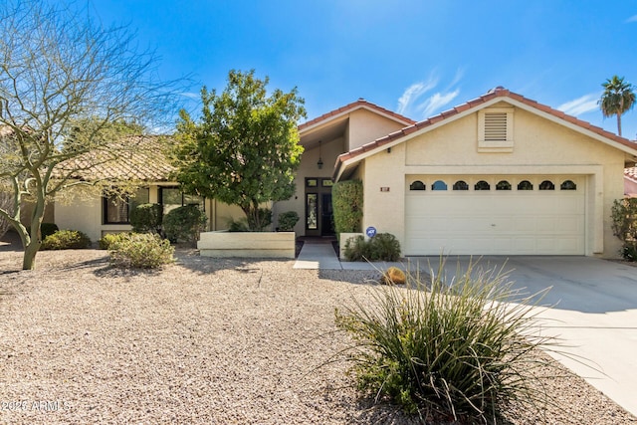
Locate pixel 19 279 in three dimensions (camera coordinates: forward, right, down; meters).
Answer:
(7.22, -6.75, 1.50)

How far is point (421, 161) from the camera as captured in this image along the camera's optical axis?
1069 cm

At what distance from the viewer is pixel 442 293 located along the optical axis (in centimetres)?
311

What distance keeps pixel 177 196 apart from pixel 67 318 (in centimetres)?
1052

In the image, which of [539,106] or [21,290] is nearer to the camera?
[21,290]

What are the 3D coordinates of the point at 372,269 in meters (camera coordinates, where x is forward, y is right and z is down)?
(9.13, 1.55, 1.62)

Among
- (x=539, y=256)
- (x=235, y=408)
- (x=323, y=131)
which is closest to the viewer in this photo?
(x=235, y=408)

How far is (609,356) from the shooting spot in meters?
3.85

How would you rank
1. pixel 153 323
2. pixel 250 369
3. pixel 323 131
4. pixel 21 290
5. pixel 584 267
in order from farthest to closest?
1. pixel 323 131
2. pixel 584 267
3. pixel 21 290
4. pixel 153 323
5. pixel 250 369

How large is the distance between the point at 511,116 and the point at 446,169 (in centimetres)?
265

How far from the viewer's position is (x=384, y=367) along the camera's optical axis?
114 inches

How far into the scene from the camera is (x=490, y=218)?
36.1 ft

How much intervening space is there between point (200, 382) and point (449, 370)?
2.33 metres

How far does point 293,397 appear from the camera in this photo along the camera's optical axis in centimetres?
291

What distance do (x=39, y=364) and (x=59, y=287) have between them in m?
3.85

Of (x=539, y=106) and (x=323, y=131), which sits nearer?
(x=539, y=106)

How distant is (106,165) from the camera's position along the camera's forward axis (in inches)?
516

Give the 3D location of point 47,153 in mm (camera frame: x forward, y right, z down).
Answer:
(7555, -6400, -1386)

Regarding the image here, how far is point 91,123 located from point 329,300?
7463 mm

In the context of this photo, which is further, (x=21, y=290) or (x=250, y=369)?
(x=21, y=290)

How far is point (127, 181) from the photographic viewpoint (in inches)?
439

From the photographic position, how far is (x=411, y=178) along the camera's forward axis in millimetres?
11039

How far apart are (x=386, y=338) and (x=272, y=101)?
1028 centimetres
